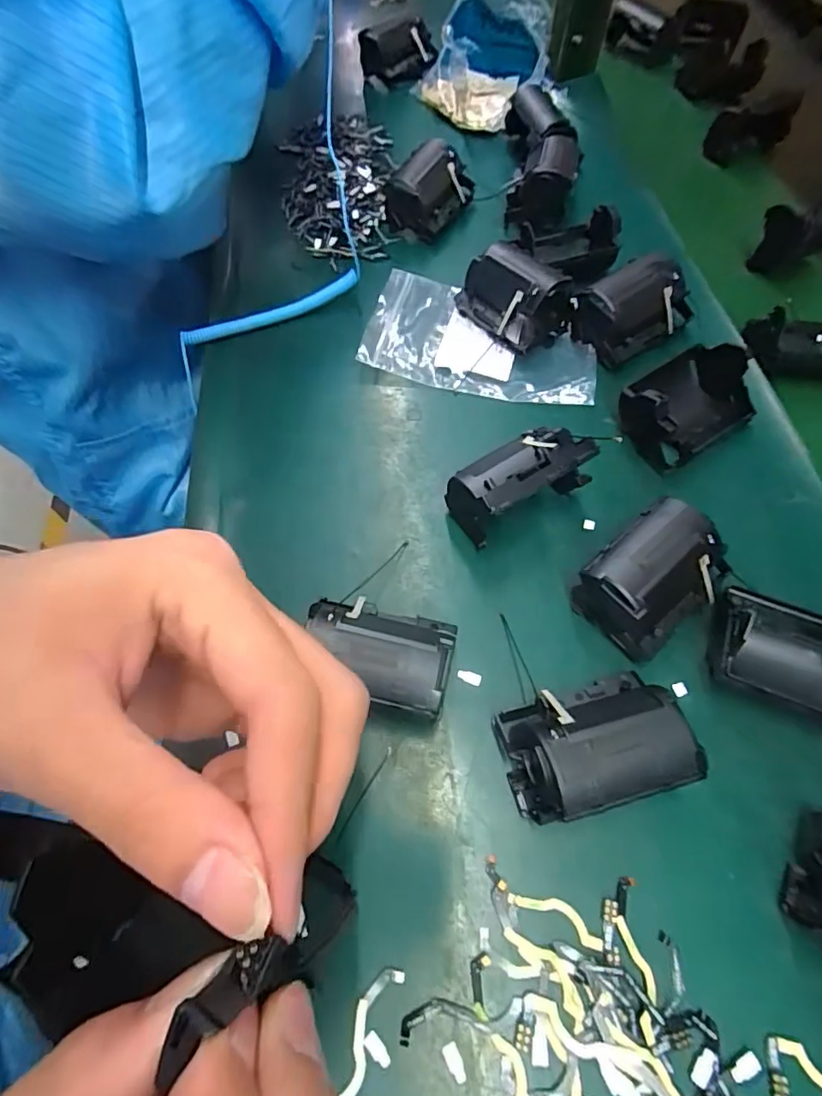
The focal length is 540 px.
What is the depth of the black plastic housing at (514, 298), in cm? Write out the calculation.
Endpoints: (466, 270), (566, 330)
True size ≈ 7.8 cm
Apparent size = √((566 - 466)² + (330 - 270)²) = 117 px
Distance = focal length × true size / apparent size = 540 × 7.8 / 117 = 36.0 cm
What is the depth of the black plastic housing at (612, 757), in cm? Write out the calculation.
Endpoints: (507, 779), (689, 723)
True size ≈ 8.0 cm
Apparent size = √((689 - 507)² + (779 - 723)²) = 190 px
Distance = focal length × true size / apparent size = 540 × 8.0 / 190 = 22.7 cm
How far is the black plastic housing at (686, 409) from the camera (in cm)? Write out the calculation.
Endpoints: (622, 436), (748, 356)
True size ≈ 8.7 cm
Apparent size = √((748 - 622)² + (436 - 356)²) = 149 px
Distance = focal length × true size / apparent size = 540 × 8.7 / 149 = 31.5 cm
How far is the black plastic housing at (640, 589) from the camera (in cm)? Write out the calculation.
Endpoints: (598, 630), (711, 521)
True size ≈ 7.6 cm
Apparent size = √((711 - 598)² + (630 - 521)²) = 157 px
Distance = focal length × true size / apparent size = 540 × 7.6 / 157 = 26.1 cm
